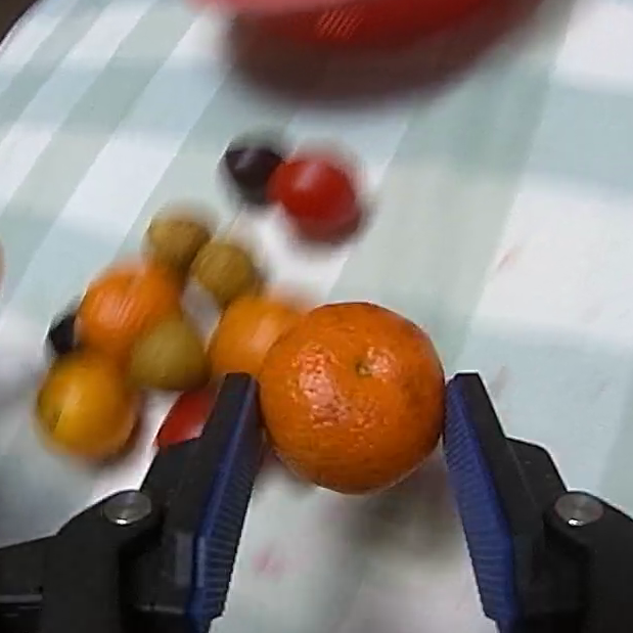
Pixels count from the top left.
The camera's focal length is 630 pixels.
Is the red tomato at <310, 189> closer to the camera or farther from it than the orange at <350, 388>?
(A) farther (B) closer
A
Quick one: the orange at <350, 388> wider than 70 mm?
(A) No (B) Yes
A
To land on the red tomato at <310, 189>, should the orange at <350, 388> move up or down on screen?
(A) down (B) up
B
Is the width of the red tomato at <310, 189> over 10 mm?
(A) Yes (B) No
A
